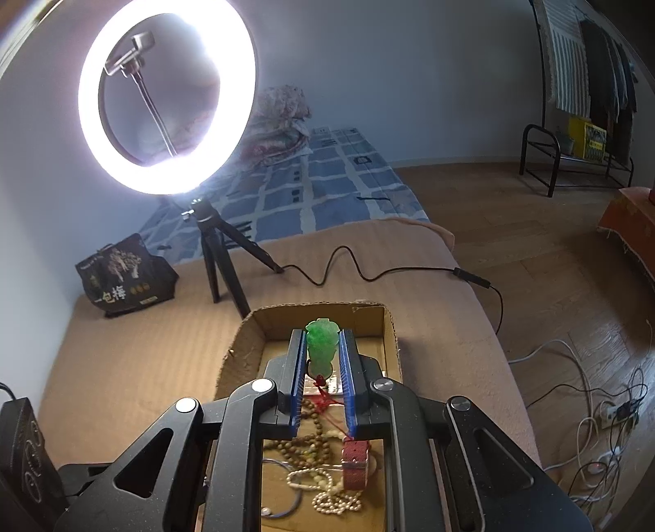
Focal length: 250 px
Q: Between point column 372, row 452 and the cardboard box near column 241, row 339, which is nearer the lens?
A: point column 372, row 452
Q: From the camera's point of view, how much farther is point column 481, row 110 than point column 244, row 82 (millimetres)?
A: 999 mm
Q: Is point column 453, row 163 less than 3000 mm from the camera? True or false?
A: true
Q: Check if point column 302, row 365 is closer to camera than point column 138, row 231. True or false?
A: true
